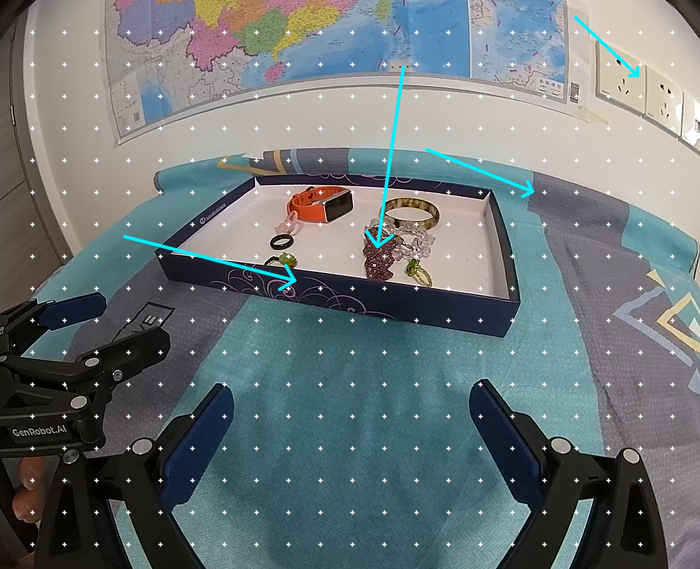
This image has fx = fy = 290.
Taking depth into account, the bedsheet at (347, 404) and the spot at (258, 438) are 5 centimeters apart.
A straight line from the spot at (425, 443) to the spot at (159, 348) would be 14 centimeters long.
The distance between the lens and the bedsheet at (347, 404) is 14 centimeters.
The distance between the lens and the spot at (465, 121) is 32 centimeters.
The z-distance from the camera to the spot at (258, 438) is 13 centimeters.
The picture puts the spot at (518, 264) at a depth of 23 centimeters.
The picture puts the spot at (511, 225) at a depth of 28 centimeters.
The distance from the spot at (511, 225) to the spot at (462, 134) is 15 centimeters.
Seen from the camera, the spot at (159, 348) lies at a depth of 12 centimeters.
